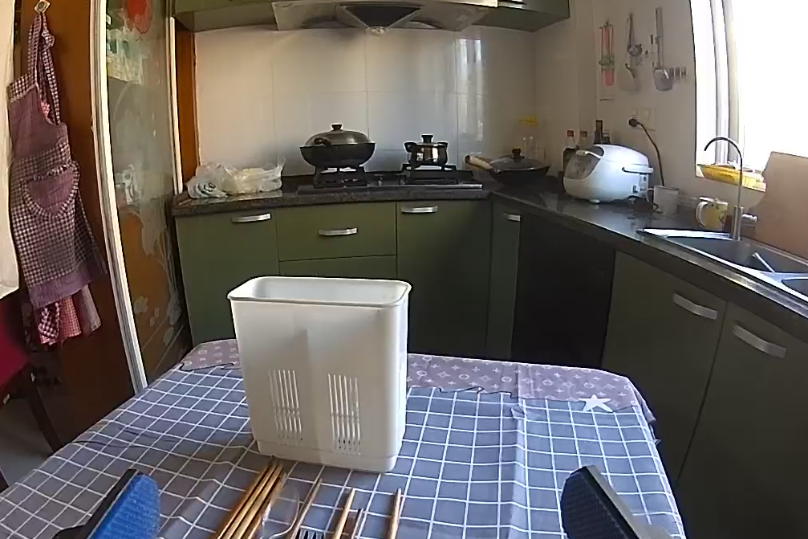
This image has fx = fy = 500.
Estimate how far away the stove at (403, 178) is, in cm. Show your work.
Real size ≈ 71.3 cm
Edges: (312, 180), (475, 177)
Apparent size = √((475 - 312)² + (180 - 177)²) = 163 px
Distance from the camera = focal length × real size / apparent size = 500 × 71.3 / 163 = 218.7 cm
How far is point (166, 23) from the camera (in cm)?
167.7
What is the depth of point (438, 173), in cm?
206.8
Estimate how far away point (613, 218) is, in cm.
126.0
